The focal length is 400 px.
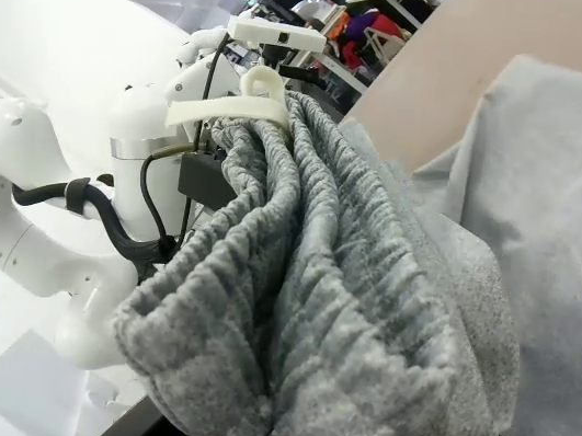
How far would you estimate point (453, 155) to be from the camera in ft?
1.096

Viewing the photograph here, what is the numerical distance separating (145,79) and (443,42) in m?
3.724

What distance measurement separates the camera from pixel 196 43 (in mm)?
1842

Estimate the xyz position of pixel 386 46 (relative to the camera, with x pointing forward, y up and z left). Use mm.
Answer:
(2412, 1138, -620)

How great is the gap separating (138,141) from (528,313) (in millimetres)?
365

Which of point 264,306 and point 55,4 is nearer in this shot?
point 264,306

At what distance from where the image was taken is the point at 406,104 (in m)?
0.507

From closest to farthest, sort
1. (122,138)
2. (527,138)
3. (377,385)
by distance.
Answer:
(377,385) → (527,138) → (122,138)

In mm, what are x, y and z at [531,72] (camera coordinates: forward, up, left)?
(269, 120, -195)

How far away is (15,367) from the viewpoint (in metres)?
0.784

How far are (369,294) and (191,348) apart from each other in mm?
46

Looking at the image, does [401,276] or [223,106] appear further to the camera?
[223,106]

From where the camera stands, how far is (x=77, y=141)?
3762 millimetres

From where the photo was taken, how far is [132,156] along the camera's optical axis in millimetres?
381

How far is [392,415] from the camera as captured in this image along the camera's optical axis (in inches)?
2.93

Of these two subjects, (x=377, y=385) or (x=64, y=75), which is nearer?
(x=377, y=385)

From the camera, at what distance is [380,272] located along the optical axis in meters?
0.102

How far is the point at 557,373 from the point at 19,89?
467.7 cm

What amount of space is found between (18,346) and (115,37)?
346.5 cm

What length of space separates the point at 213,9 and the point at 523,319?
676.8 centimetres

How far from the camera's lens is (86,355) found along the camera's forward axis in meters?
0.572

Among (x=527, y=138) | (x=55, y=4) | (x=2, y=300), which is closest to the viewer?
(x=527, y=138)

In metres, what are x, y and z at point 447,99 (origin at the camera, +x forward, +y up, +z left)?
(0.411, 0.135, -0.175)
